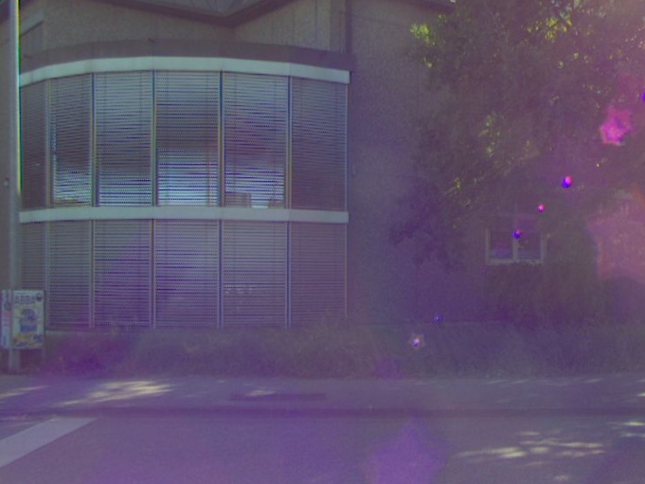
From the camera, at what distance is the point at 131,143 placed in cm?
2213

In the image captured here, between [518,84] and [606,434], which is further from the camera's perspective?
[518,84]

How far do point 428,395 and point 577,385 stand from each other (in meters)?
2.46

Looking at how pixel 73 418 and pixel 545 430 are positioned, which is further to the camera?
pixel 73 418

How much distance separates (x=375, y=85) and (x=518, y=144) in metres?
6.32

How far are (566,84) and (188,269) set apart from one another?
998cm

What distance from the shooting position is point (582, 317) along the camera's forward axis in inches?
764

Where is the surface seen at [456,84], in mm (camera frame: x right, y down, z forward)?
(2457, -2746, 16996)

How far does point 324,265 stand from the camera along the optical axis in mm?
22337

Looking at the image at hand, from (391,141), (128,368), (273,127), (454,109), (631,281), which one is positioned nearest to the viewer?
(128,368)

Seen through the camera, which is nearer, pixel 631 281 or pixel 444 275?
pixel 631 281

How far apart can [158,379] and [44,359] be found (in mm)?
2748

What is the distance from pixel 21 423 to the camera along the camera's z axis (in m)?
10.4

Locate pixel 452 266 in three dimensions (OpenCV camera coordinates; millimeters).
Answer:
(2858, 514, 20353)

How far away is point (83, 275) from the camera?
2259cm

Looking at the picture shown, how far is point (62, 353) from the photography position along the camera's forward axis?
15590mm

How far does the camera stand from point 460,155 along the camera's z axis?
63.7 feet

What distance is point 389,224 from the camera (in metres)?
20.9

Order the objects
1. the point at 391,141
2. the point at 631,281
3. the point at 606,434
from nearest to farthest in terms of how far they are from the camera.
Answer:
1. the point at 606,434
2. the point at 631,281
3. the point at 391,141

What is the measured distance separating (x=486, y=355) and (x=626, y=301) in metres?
6.11

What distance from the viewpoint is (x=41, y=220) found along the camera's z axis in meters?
23.6

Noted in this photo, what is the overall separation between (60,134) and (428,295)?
33.0ft

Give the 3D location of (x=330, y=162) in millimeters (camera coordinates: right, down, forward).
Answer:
(249, -1816, 22781)
